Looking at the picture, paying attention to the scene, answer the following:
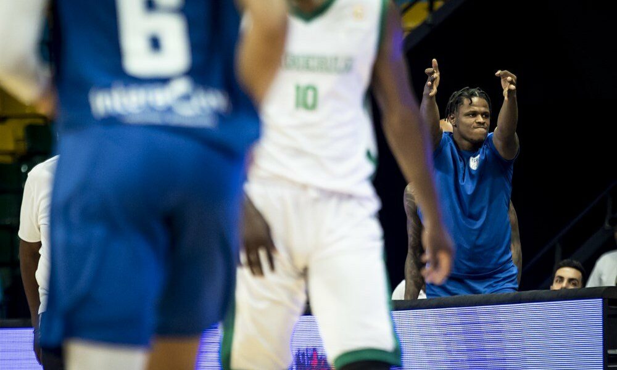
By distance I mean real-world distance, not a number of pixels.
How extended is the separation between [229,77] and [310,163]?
8.78 ft

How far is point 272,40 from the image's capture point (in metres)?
3.74

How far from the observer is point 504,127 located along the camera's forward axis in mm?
10922

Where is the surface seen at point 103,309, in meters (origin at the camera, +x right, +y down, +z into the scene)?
(-0.35, 0.21, 3.38)

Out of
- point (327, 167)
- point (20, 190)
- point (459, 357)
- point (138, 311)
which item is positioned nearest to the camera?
point (138, 311)

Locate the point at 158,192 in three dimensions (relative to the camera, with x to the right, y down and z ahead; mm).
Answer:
(-257, 13, 3436)

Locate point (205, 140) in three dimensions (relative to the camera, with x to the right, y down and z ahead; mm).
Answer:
(-184, -79, 3576)

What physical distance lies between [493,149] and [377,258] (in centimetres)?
483

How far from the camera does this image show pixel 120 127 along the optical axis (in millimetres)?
3473

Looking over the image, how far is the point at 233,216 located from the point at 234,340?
304 cm

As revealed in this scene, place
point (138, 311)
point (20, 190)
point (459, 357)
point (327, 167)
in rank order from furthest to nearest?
point (20, 190) → point (459, 357) → point (327, 167) → point (138, 311)

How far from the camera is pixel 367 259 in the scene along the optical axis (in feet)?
20.6

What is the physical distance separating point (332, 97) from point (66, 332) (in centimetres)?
312

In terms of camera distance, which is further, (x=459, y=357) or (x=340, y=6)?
(x=459, y=357)

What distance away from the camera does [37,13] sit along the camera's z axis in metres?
3.54

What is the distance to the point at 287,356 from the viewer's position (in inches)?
262

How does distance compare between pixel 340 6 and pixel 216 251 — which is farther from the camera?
pixel 340 6

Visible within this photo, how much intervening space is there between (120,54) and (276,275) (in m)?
3.04

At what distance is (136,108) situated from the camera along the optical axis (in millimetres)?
3504

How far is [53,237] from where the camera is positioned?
3.50 meters

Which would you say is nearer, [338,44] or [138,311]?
[138,311]

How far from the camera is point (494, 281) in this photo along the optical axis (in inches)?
424

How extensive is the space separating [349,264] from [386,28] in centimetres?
84
